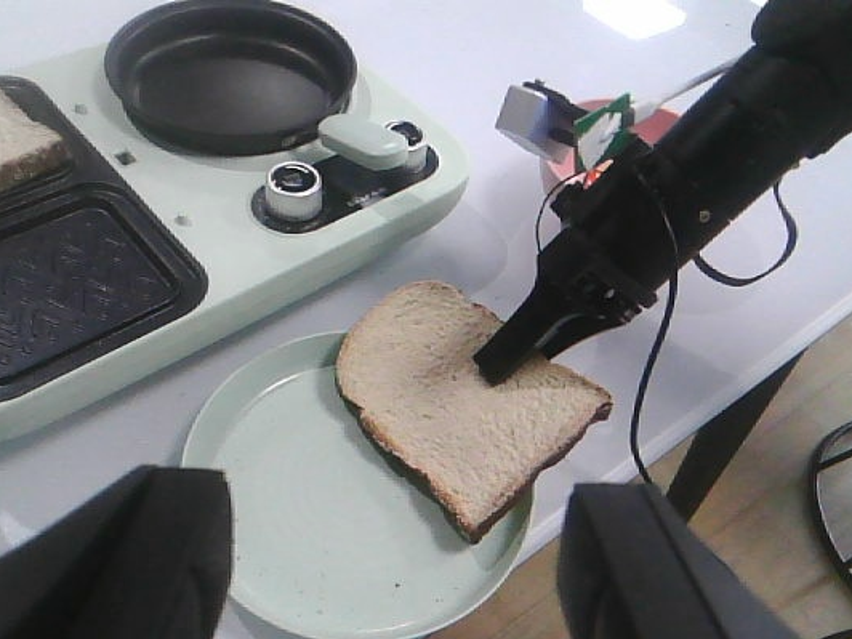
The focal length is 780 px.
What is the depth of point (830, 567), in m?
1.31
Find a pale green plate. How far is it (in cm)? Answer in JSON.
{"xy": [349, 556], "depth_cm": 39.6}
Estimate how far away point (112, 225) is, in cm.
45.7
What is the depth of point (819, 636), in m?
1.23
